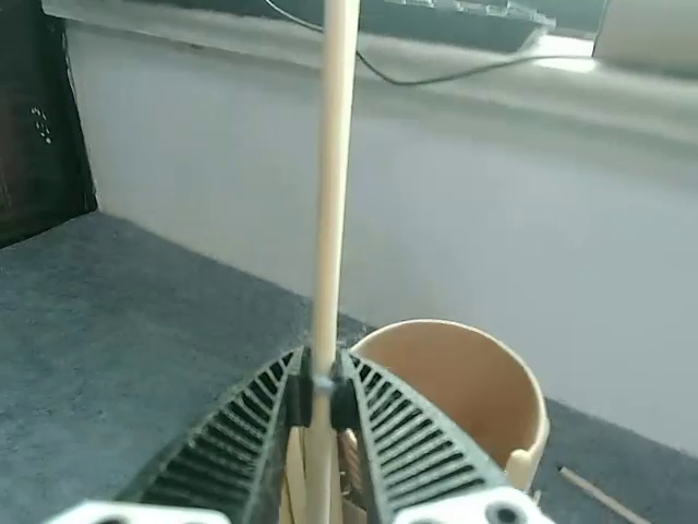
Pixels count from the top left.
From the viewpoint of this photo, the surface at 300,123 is 44 cm away.
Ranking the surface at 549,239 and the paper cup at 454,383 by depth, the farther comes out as the surface at 549,239.
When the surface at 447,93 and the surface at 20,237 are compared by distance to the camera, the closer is the surface at 447,93.
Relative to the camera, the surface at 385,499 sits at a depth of 8 cm.
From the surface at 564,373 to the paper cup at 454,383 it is 24 cm.
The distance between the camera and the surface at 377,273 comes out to 47 cm.
